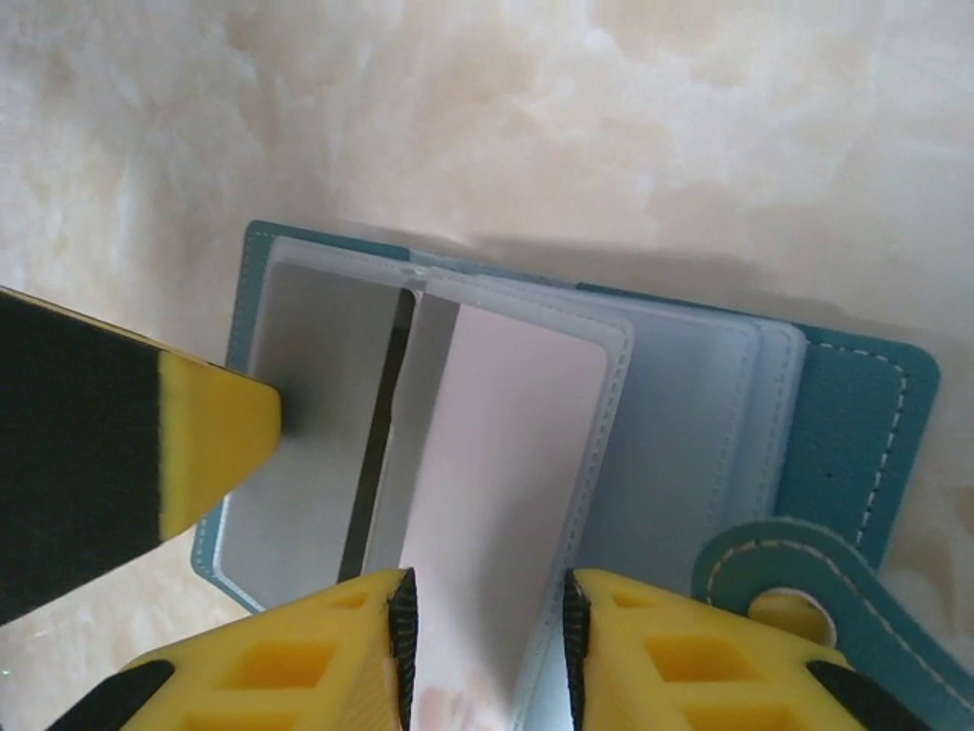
How should I move — left/right, up/down — so the gripper aims at the card holder at pixel (860, 413)? I need it in centimetres. Leave out the unit. Use signs: + is right and down. -> 5.6, -2.7
